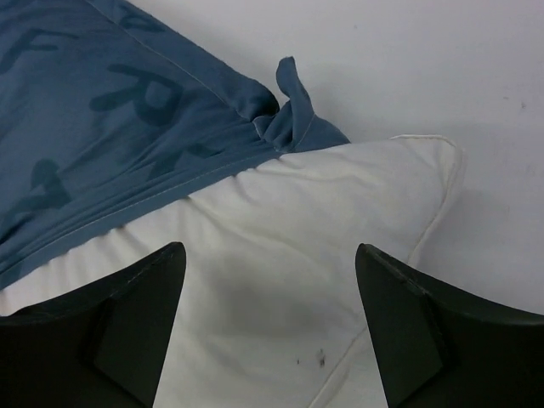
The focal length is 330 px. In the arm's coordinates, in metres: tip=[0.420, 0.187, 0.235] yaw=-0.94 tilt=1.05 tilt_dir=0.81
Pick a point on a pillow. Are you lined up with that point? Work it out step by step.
Pillow: at (269, 331)
Going straight down, the gripper lands at: (277, 249)
Gap right in the image ≈ -0.004 m
Gap up in the image ≈ -0.040 m
Image right, in the arm's axes = (cos(yaw), sin(yaw)) = (cos(-0.94), sin(-0.94)) = (0.590, -0.808)
Image up, in the arm's axes = (-sin(yaw), cos(yaw)) = (0.808, 0.590)
Move = gap right × image right + gap up × image up = -0.004 × (0.590, -0.808) + (-0.040) × (0.808, 0.590) = (-0.035, -0.020) m
Goal = tip + move = (0.420, 0.187) + (-0.035, -0.020) = (0.385, 0.167) m
Length of the move = √((-0.035)² + (-0.020)²) = 0.040 m
Lined up (within 0.02 m)? 0.040 ≥ 0.02, so no
